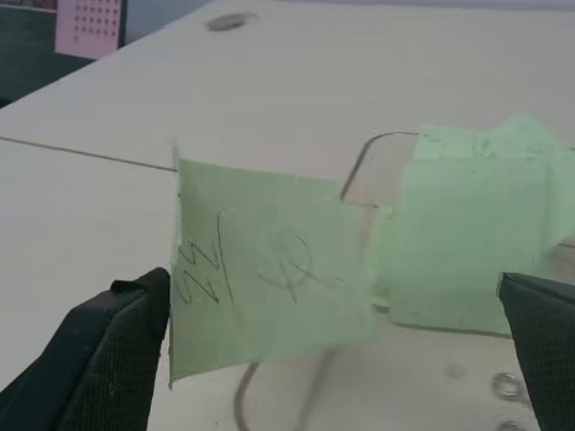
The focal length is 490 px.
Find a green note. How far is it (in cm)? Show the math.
Location: (270, 284)
Edges: (271, 359), (275, 173)
Size in the image = √((275 − 271)² + (359 − 173)²) = 186 px
True size ≈ 5.0 cm
Depth = focal length × true size / size in the image = 490 × 5.0 / 186 = 13.2 cm
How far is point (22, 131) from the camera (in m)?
0.39
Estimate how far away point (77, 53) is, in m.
0.71
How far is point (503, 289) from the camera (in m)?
0.10
